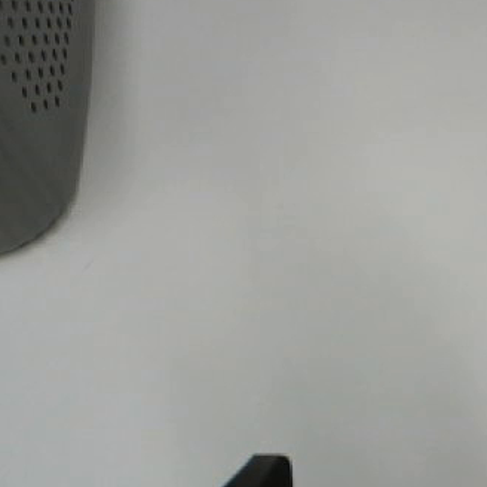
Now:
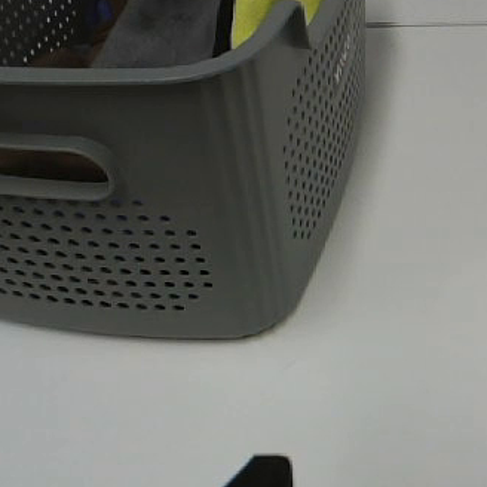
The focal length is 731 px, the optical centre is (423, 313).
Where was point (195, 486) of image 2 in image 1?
[16, 436]
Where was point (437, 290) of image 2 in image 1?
[239, 132]
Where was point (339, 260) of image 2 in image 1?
[111, 120]
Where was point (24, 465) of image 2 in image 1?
out of view
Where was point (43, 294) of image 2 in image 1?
out of view
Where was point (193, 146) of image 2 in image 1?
out of view
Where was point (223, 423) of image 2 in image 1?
[27, 356]
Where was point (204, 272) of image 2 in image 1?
out of view
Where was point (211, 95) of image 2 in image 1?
out of view
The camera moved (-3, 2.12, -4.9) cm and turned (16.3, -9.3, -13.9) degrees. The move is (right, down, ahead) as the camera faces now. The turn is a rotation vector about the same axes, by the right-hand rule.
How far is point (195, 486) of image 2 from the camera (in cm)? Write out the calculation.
Match in image 1: (16, 436)
Lens distortion: too large to triangulate
Estimated depth ≈ 39.2 cm
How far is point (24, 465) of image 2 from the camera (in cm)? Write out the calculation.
Match in image 1: out of view, so can't triangulate
Estimated depth ≈ 39.9 cm
